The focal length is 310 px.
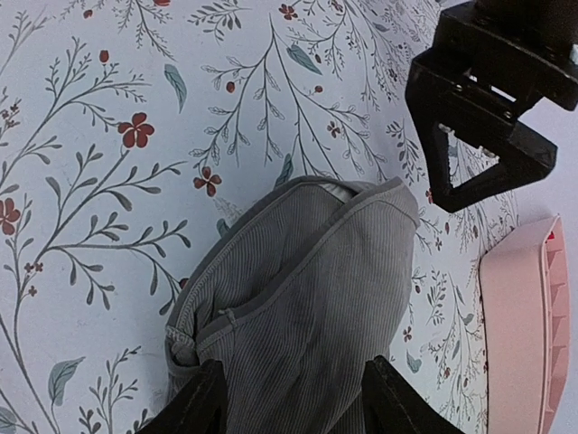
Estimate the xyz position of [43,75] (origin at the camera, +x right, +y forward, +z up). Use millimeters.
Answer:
(-127, 112, 72)

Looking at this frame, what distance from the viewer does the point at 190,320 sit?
0.13 meters

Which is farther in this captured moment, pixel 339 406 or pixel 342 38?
pixel 342 38

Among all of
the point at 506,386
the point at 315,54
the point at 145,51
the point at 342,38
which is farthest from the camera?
the point at 506,386

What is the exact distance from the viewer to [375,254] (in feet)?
0.57

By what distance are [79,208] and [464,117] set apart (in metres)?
0.17

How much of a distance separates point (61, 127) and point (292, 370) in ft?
0.55

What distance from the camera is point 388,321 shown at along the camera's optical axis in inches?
6.63

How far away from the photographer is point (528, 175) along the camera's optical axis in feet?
0.31

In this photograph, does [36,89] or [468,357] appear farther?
[468,357]

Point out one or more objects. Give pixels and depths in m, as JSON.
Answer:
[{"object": "folded grey briefs", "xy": [307, 281], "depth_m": 0.165}]

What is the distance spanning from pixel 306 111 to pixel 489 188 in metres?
0.13

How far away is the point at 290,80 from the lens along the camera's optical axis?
0.20 m

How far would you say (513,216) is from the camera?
42.5 centimetres

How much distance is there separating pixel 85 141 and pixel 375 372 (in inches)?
6.09

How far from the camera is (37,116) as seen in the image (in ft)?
0.36

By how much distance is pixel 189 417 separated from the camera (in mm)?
61

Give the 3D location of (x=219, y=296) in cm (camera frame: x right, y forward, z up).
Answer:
(-3.3, 14.0, -3.9)
